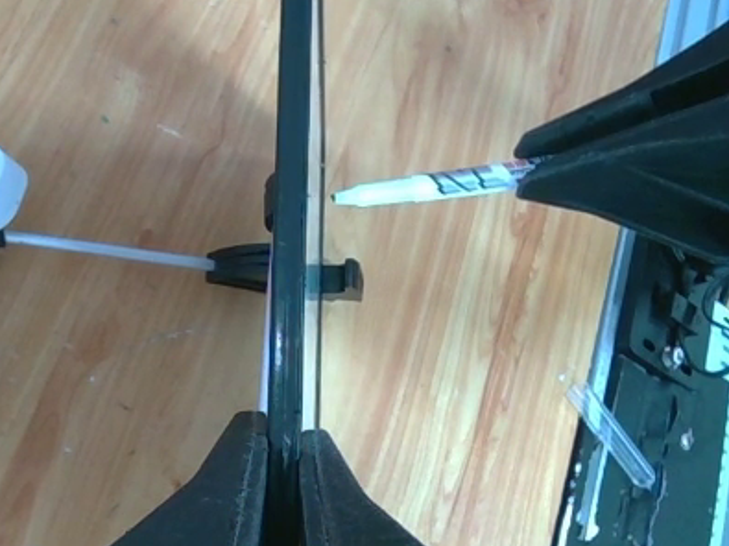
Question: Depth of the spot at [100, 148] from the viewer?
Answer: 32.7cm

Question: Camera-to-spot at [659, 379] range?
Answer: 49.2cm

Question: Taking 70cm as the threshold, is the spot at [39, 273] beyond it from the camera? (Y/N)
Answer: N

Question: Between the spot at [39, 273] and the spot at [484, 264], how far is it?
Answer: 23.4cm

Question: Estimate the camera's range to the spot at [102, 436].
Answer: 30.0cm

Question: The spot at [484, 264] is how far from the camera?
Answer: 43.7cm

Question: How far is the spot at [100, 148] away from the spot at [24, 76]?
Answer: 4.0cm

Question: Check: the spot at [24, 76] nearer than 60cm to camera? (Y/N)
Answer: Y

